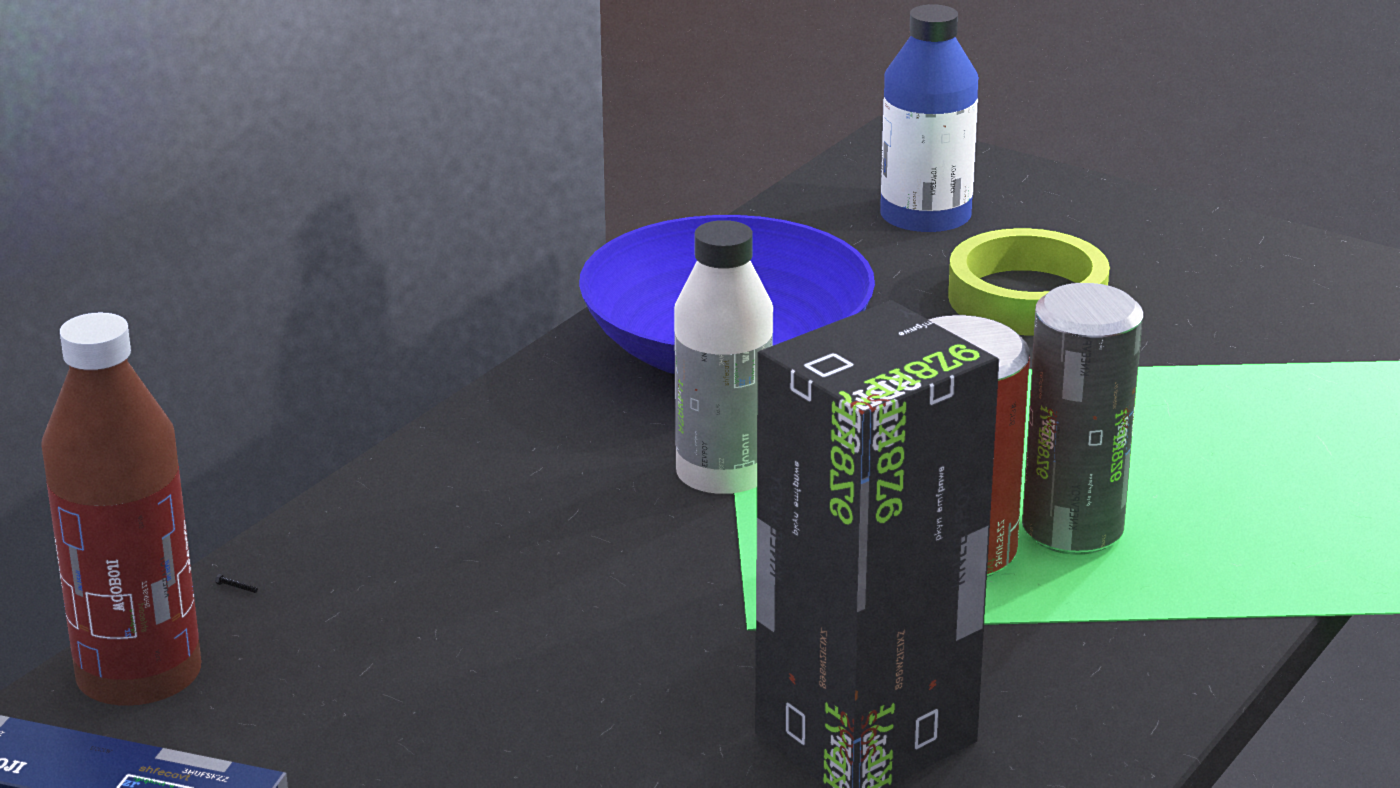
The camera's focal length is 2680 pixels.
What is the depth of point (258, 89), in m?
1.70
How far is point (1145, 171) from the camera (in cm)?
358.7
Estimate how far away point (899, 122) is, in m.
1.68
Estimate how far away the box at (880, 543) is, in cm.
119.0
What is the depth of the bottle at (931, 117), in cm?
169.0
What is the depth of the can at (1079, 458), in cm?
138.9
